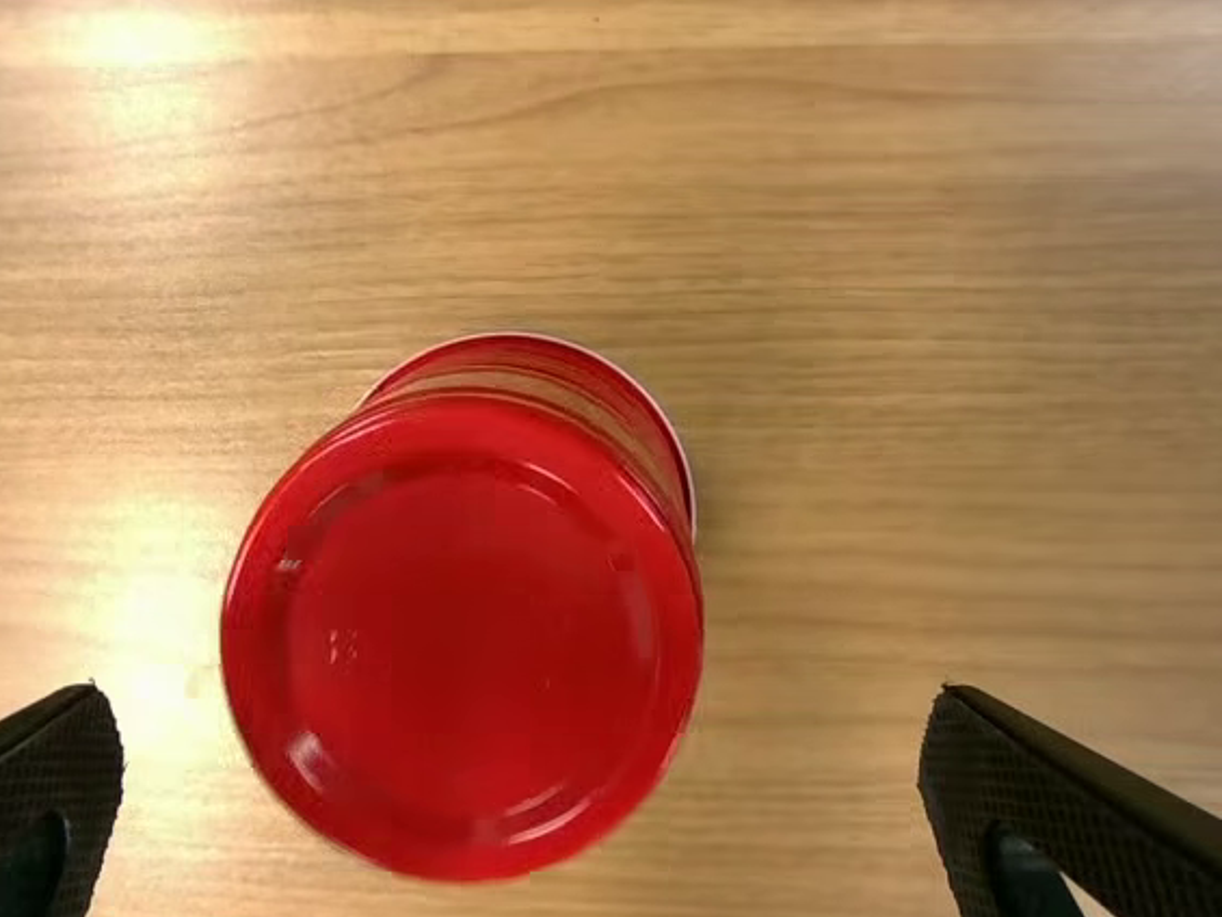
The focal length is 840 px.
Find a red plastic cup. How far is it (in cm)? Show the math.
Pixel: (466, 606)
Opposite edges: (223, 607), (701, 607)
Size in the image = 701 − 223 = 478 px
Real size ≈ 6.0 cm
Depth = focal length × real size ÷ size in the image = 840 × 6.0 ÷ 478 = 10.5 cm
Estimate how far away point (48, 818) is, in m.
0.08
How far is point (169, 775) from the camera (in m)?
0.23
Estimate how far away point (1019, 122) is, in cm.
21.1
